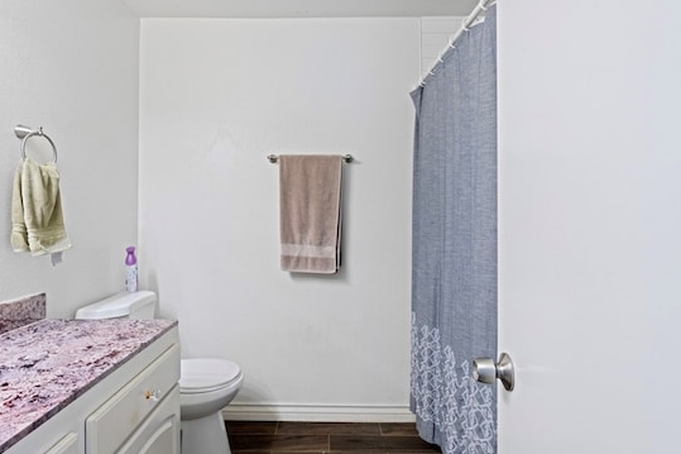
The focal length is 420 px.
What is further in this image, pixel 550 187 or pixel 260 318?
pixel 260 318

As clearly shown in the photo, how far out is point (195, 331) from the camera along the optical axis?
2374 millimetres

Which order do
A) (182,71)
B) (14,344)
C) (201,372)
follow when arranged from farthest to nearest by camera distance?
(182,71)
(201,372)
(14,344)

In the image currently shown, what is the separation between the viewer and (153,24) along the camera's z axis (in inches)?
91.7

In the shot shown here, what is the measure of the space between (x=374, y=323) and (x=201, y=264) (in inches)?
41.0

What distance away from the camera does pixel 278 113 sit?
7.74 ft

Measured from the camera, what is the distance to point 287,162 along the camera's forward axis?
7.54 ft

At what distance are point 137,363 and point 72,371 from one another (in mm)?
213

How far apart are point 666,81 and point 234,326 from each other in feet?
7.51

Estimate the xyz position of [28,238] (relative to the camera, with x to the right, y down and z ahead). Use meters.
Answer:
(-1.04, 0.04, 1.36)

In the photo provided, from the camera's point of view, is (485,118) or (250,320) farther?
(250,320)

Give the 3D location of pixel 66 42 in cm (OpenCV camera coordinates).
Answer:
(-114, -77, 167)

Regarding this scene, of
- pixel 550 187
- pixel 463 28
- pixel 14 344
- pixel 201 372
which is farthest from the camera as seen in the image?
pixel 201 372

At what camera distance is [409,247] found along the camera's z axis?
2392 mm

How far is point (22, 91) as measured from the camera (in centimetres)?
143

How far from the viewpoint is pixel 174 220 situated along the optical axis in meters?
2.36

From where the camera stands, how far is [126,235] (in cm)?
223

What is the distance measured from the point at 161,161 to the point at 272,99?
2.39ft

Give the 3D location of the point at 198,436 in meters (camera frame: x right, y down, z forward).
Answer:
(-0.63, 0.93, 1.87)

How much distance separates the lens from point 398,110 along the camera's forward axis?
238 cm

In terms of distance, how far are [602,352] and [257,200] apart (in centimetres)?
206

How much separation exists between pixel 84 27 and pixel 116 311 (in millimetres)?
1268

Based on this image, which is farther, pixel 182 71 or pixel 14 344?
pixel 182 71
